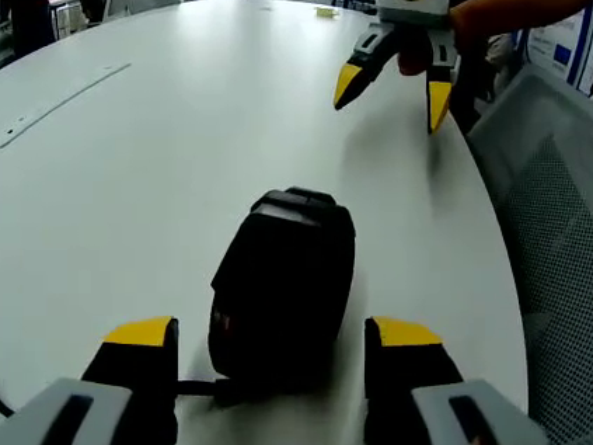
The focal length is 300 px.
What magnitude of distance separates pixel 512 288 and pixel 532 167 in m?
0.14

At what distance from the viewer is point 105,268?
0.537 feet

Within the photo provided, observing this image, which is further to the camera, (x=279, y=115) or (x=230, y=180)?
(x=279, y=115)

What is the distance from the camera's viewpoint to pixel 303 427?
0.402 feet

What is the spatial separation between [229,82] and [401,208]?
30.2cm

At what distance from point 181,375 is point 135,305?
0.169ft

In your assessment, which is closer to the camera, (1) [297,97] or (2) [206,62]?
(1) [297,97]

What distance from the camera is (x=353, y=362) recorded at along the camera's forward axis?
0.15 meters

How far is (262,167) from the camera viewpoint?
10.01 inches

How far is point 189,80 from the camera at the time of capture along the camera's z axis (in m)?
0.38

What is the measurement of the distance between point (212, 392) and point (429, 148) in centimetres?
32.6

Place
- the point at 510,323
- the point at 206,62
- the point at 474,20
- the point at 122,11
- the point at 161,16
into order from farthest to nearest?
the point at 122,11 > the point at 161,16 > the point at 206,62 > the point at 474,20 > the point at 510,323

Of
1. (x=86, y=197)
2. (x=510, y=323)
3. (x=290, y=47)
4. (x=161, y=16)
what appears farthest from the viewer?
(x=161, y=16)

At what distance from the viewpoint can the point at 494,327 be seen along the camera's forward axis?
0.17m

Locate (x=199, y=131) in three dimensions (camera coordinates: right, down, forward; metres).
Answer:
(-0.101, -0.093, 0.284)

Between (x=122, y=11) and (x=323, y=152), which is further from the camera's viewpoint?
(x=122, y=11)

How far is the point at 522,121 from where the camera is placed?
263 millimetres

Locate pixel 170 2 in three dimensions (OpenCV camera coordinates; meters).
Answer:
(-0.751, -1.288, 1.275)

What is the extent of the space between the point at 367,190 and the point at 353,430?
0.618 feet

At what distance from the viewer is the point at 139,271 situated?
168 mm

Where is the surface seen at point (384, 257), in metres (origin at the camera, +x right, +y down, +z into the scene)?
(0.062, 0.026, 0.202)

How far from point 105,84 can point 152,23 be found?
61.1 centimetres

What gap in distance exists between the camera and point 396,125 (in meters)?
0.35
